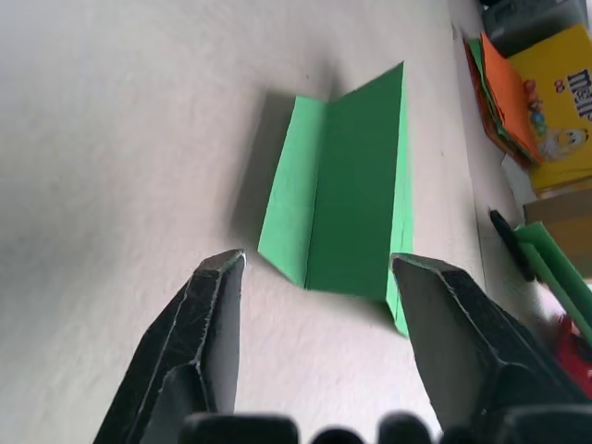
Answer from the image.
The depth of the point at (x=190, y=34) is 0.14 meters.
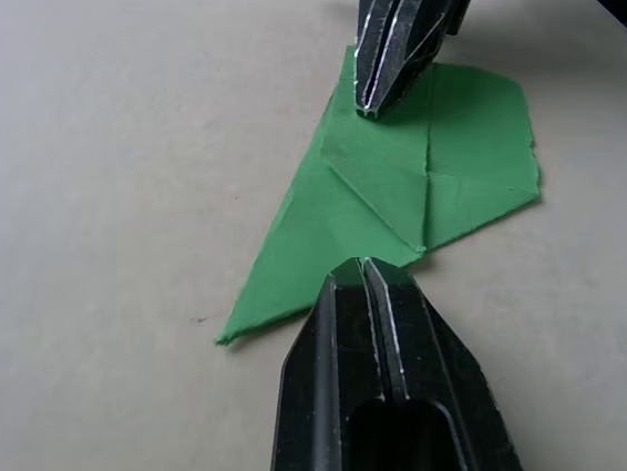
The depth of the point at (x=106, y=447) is 0.08 meters.
